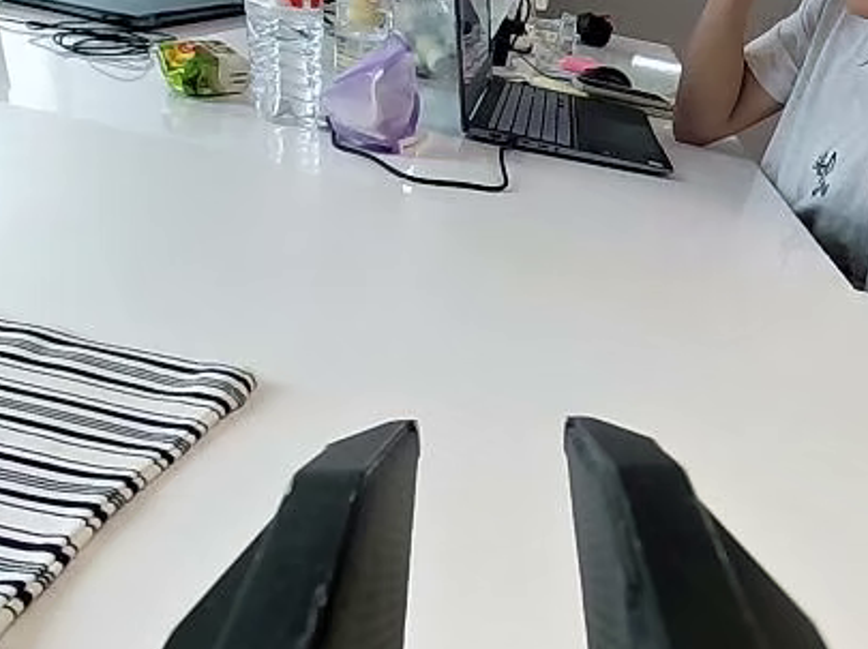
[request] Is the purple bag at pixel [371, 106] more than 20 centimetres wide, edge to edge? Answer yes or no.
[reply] no
